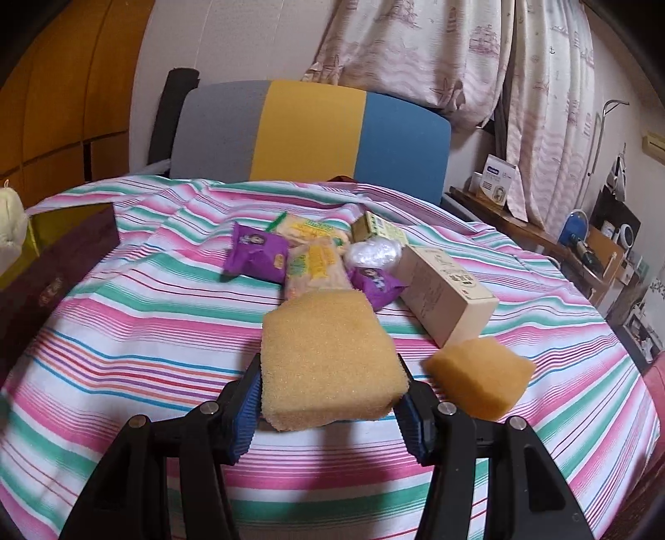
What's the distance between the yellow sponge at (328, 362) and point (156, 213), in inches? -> About 13.9 in.
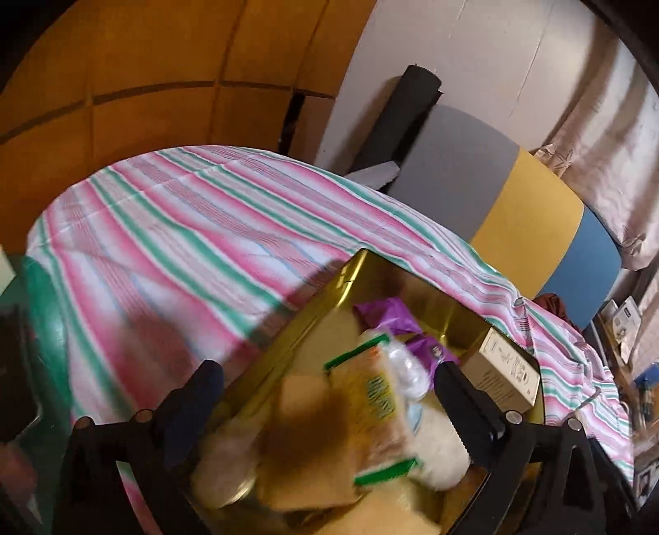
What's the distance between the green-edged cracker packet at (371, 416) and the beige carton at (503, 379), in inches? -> About 6.0 in.
